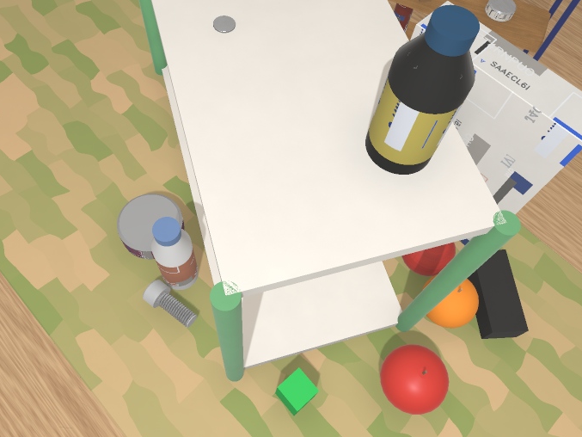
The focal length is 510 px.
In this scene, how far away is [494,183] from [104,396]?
0.523m

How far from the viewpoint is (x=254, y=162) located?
16.07 inches

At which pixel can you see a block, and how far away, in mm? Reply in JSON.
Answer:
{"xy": [498, 299], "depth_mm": 657}

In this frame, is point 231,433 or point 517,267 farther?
point 517,267

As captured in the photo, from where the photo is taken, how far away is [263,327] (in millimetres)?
638

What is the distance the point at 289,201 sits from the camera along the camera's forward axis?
0.394m

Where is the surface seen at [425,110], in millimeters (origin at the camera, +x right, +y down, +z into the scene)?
(90, -72, 341)

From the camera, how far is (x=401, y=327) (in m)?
0.651

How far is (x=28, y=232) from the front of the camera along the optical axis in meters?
0.684

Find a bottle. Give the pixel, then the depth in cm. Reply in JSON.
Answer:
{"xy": [174, 254], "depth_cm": 57.2}

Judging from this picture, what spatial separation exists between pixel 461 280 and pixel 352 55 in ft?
0.767

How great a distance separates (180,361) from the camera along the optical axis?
2.051 ft

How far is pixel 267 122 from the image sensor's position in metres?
0.427

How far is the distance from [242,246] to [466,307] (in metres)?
0.360

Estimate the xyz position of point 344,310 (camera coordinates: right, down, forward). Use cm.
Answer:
(6.8, 11.8, 65.5)

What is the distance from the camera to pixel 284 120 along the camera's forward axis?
0.429 meters

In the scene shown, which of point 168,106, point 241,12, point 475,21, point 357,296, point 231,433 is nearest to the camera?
point 475,21

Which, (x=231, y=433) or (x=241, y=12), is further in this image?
(x=231, y=433)

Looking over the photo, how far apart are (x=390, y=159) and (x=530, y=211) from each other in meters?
1.302
